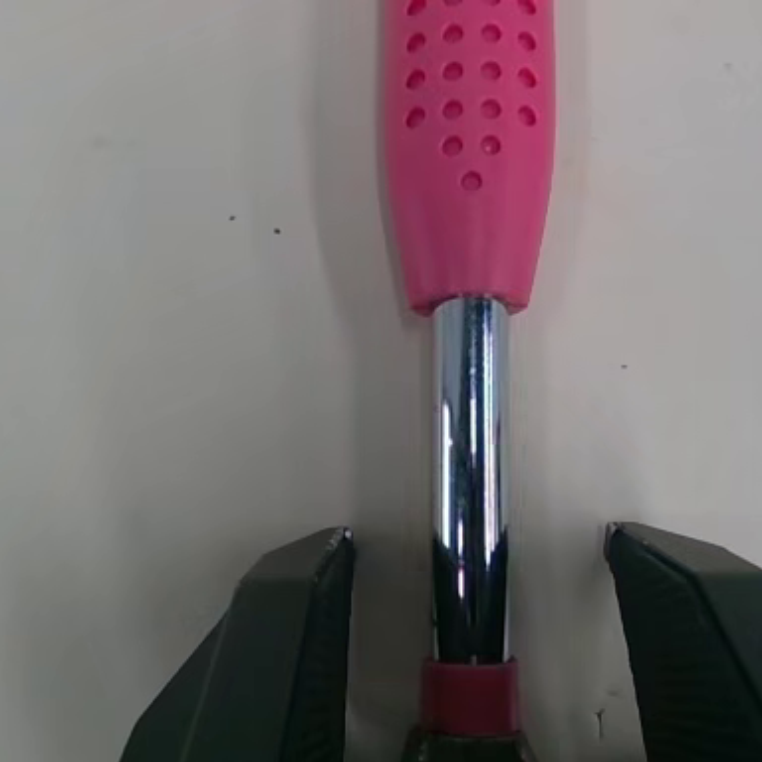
(1) How long is the chrome shaft from one end to the other, in mm? Number only.
Solution: 44
(2) Could you estimate how far the chrome shaft is from the camera, in mm? Number only.
Solution: 99
